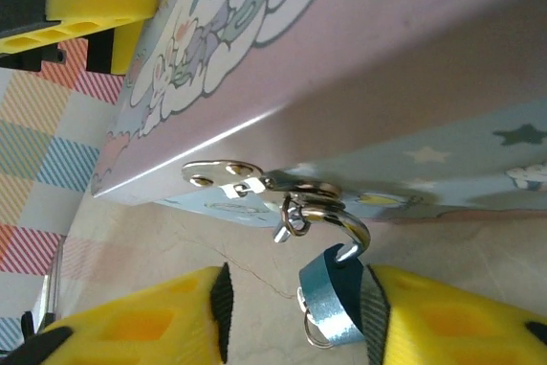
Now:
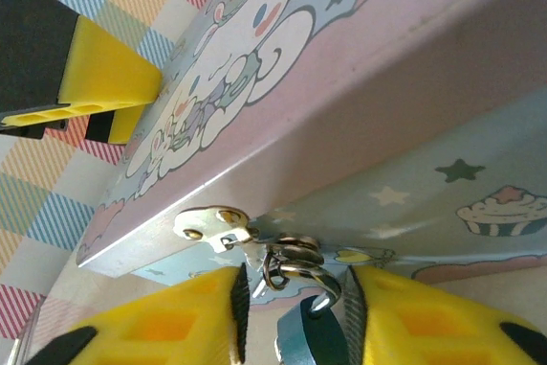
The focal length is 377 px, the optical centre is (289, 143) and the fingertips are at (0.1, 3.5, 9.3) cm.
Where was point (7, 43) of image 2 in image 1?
out of view
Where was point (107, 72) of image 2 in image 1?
out of view
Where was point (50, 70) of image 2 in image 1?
out of view
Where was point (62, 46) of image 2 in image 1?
out of view
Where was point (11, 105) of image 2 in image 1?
out of view
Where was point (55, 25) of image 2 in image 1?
out of view
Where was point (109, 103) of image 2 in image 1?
[105, 20]
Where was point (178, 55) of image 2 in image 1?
out of view
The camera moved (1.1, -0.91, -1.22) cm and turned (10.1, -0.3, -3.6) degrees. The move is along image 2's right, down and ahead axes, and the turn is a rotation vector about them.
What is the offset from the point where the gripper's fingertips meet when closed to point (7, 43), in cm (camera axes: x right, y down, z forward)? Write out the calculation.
Same point in image 1: out of view, so can't triangulate
Depth ~ 13.8 cm
Right of the camera ~ -10.5 cm
Down from the camera ~ -3.7 cm
Offset = (right, down, depth) - fingertips = (-10.5, -3.7, 13.8) - (0.1, 3.5, 9.3) = (-10.6, -7.2, 4.5) cm
If I closed now, would that point be between the fingertips? no
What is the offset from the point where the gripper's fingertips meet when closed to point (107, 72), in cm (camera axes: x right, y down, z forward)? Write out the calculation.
Same point in image 1: out of view, so can't triangulate
Depth ~ 15.0 cm
Right of the camera = (x - centre x) * depth / focal length = (107 - 289) * 15.0 / 377 = -7.2 cm
Down from the camera = (y - centre y) * depth / focal length = (72 - 143) * 15.0 / 377 = -2.8 cm
Offset = (right, down, depth) - fingertips = (-7.2, -2.8, 15.0) - (0.1, 3.5, 9.3) = (-7.3, -6.3, 5.7) cm
If I closed now, would that point be between the fingertips? no
